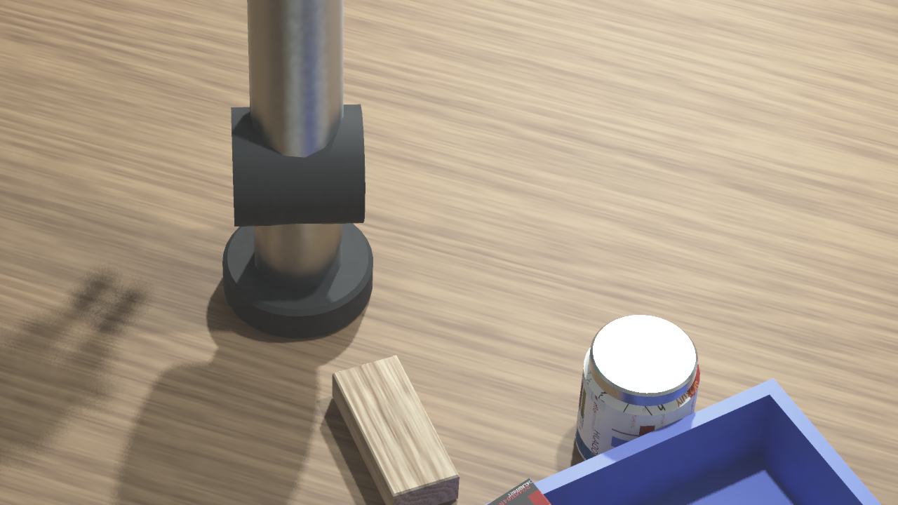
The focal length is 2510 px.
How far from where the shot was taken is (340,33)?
1904 mm

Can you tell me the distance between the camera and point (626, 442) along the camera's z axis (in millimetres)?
1885

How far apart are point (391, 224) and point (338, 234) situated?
0.122 m

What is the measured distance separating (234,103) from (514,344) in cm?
36.8

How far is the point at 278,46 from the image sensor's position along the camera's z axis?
6.169 feet

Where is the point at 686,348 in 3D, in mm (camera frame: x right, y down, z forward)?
(181, 73, 1908)

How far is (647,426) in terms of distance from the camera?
74.65 inches

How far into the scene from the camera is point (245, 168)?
1931mm

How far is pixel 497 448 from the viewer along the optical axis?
6.473 feet

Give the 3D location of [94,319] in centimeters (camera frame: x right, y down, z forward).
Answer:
(-29.0, 5.5, 204.9)

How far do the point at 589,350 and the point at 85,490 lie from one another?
40.2cm

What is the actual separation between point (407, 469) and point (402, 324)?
0.178 m

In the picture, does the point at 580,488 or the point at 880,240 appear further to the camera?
the point at 880,240

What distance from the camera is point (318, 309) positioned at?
202.1 centimetres

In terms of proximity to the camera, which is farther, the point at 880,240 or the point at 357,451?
the point at 880,240

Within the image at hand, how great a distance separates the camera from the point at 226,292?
6.742 feet

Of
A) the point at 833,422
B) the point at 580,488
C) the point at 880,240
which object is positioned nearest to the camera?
the point at 580,488
